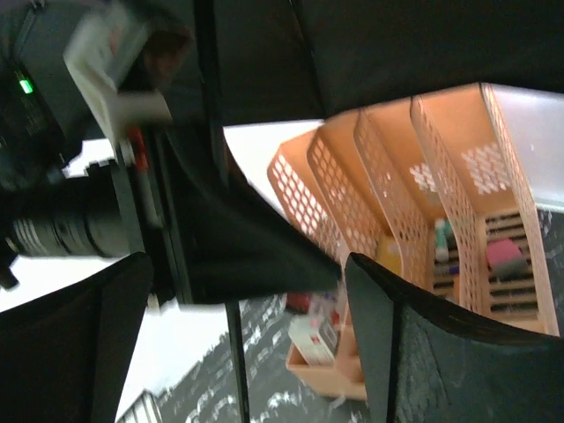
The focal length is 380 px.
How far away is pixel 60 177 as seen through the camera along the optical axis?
0.733ft

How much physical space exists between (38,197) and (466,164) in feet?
1.84

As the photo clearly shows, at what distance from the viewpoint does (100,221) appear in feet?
0.68

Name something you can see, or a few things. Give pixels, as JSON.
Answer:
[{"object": "thin shaft", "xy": [235, 352]}]

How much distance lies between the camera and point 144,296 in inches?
5.46

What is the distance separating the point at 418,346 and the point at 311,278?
0.12 m

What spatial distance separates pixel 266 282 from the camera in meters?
0.21

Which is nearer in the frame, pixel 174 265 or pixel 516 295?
pixel 174 265

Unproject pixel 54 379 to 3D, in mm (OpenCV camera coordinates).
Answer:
(-48, 35, 77)

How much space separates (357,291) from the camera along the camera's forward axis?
0.13m

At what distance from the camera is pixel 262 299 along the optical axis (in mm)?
210

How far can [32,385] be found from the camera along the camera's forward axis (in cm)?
6.9

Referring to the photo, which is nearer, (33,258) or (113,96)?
(113,96)

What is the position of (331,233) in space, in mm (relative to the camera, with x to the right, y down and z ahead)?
(91, 40, 714)

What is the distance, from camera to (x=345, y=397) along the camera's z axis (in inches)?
22.40

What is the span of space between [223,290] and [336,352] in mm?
367

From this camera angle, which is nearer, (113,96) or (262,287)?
(113,96)

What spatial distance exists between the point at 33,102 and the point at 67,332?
0.17m
